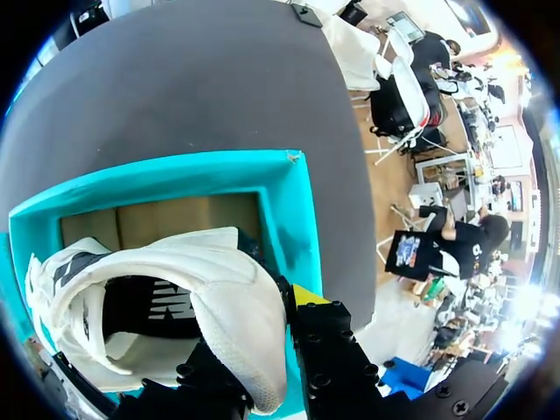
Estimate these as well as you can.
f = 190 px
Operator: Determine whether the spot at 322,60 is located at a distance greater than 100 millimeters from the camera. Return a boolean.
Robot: true
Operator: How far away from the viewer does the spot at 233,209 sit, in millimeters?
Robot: 249 millimeters
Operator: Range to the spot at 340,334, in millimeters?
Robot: 66 millimeters
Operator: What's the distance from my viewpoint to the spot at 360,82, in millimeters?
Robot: 839 millimeters
